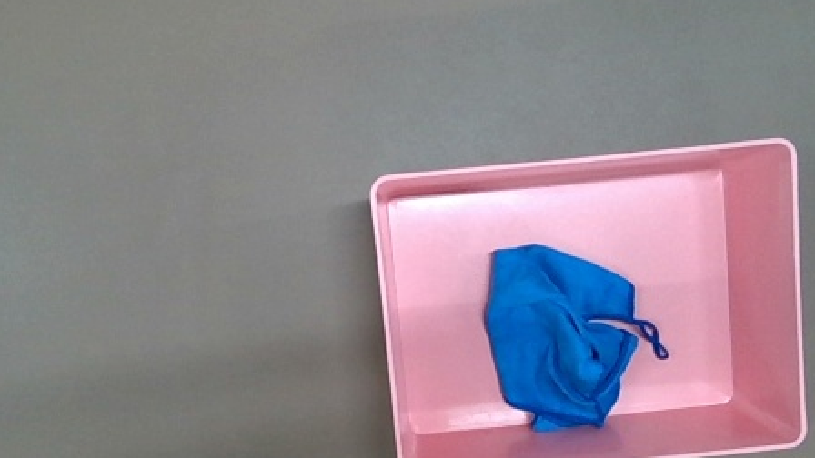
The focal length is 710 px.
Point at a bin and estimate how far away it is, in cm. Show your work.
Location: (764, 300)
Endpoints: (386, 333), (799, 292)
Size in pixels = sqrt((799 - 386)**2 + (333 - 292)**2) = 415 px
True size ~ 33.3 cm
Distance from the camera = focal length * true size / size in pixels = 710 * 33.3 / 415 = 57.0 cm
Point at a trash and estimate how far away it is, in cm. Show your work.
Location: (555, 337)
Endpoints: (555, 249), (597, 426)
Size in pixels = sqrt((597 - 555)**2 + (426 - 249)**2) = 182 px
True size ~ 15.9 cm
Distance from the camera = focal length * true size / size in pixels = 710 * 15.9 / 182 = 62.0 cm
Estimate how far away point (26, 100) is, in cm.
60.7
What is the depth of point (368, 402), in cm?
63.9
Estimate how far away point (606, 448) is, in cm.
57.8
